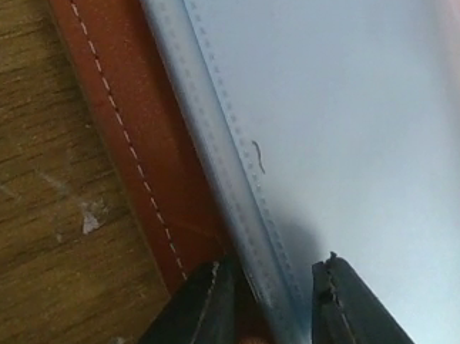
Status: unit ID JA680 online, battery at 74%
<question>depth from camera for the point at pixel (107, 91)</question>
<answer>About 9.0 cm</answer>
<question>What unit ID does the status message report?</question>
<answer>JA680</answer>
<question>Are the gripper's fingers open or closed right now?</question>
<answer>Open</answer>
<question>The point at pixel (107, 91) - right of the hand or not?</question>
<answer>No</answer>
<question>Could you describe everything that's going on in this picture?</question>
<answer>Two dark gripper fingertips reach in from the bottom of the view, over a pale, bluish-white sheet or cover with a dotted line along its edge. Beside it is a reddish-brown strip with light stitching, and a worn brown wooden surface shows on the left. A small, dark, curved mark or strand sits on the pale area.</answer>
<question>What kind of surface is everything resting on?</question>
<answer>A worn brown wooden surface</answer>
